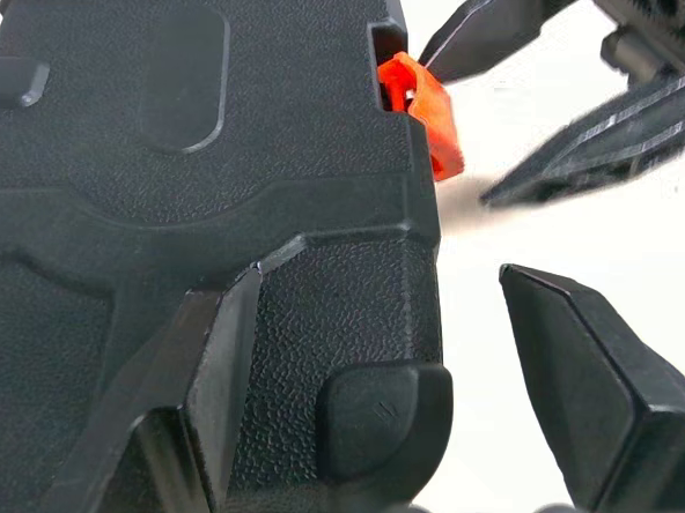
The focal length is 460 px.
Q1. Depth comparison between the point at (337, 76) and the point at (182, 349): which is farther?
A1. the point at (337, 76)

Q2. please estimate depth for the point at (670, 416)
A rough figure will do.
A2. approximately 6 cm

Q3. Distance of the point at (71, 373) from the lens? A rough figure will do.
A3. approximately 10 cm

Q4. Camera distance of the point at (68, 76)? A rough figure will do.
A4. approximately 13 cm

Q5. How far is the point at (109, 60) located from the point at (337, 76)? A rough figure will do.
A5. approximately 7 cm

